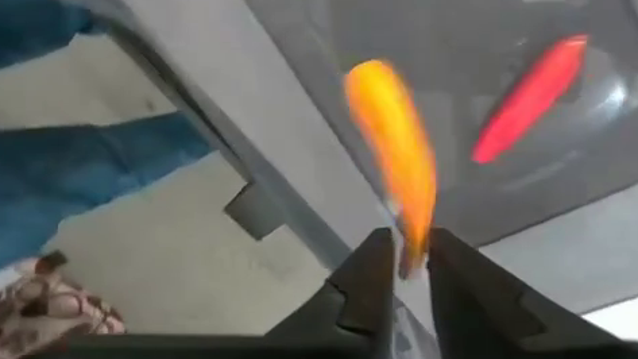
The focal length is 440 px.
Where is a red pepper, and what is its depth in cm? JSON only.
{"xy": [530, 99], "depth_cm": 17.0}
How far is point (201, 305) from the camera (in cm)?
138.8
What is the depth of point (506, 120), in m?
0.176
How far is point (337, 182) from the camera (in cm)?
20.4
